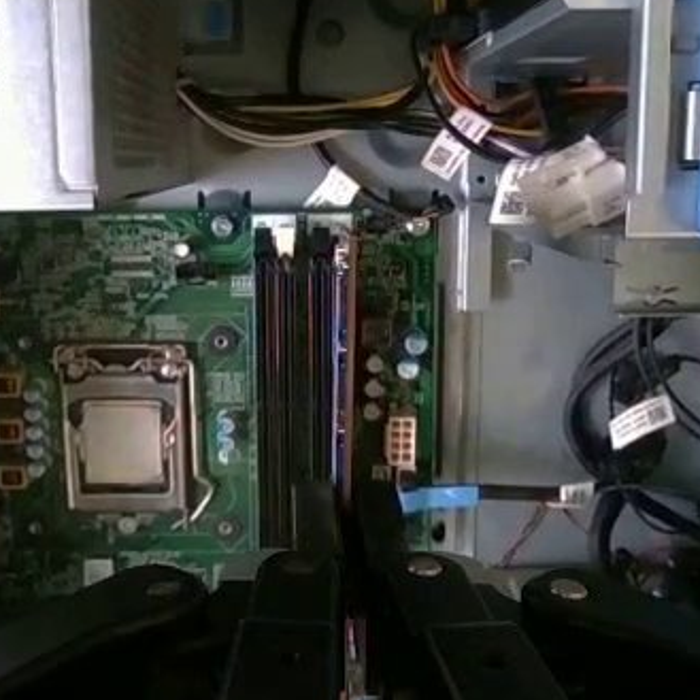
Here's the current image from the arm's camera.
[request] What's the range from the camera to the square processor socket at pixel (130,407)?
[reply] 319 mm.
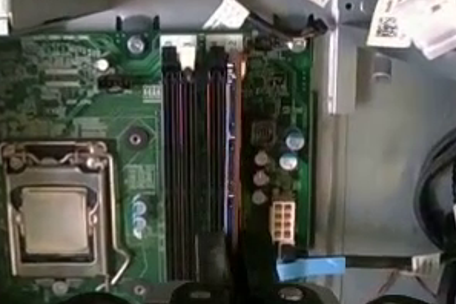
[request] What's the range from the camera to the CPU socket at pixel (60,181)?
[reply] 280 mm.
